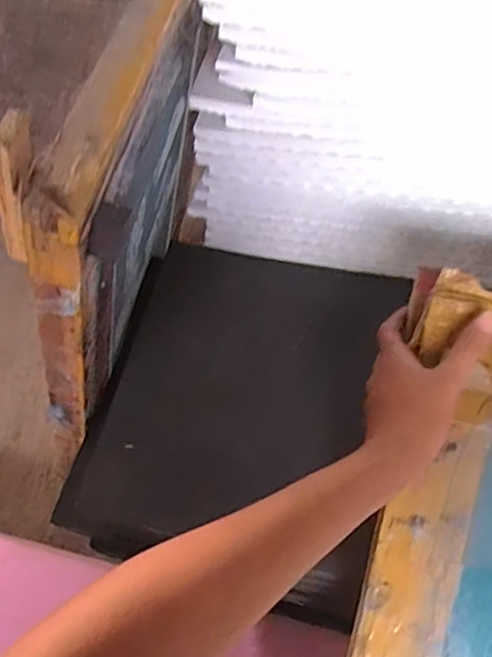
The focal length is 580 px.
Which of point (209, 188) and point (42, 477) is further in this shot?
point (42, 477)

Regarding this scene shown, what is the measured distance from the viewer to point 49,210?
0.941 ft

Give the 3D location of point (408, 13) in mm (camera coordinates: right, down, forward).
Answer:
(107, -209, 413)

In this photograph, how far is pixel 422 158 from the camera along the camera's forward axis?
0.490m

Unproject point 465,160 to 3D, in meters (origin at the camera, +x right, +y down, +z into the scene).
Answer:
(0.172, -0.131, 0.483)

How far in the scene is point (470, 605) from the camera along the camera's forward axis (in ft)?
1.224

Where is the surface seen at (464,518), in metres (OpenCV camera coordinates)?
(0.142, 0.124, 0.382)

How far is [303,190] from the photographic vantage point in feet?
1.771

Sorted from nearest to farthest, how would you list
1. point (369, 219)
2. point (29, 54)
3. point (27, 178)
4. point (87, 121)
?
point (27, 178), point (87, 121), point (369, 219), point (29, 54)

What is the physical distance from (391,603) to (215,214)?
1.233ft

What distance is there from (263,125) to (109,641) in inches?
15.82

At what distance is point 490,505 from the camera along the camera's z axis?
0.381 metres

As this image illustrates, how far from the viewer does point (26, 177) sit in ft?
0.941

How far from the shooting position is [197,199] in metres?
0.572

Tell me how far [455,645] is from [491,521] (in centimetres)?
8.3

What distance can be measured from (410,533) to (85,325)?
9.95 inches

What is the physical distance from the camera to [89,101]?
33.0cm

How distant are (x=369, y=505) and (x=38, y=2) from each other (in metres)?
1.480

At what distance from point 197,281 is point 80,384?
18.7cm

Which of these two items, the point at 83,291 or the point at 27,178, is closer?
the point at 27,178

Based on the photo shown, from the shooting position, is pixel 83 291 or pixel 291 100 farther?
pixel 291 100

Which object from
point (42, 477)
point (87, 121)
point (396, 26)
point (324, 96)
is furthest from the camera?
point (42, 477)

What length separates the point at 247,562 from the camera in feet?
0.887
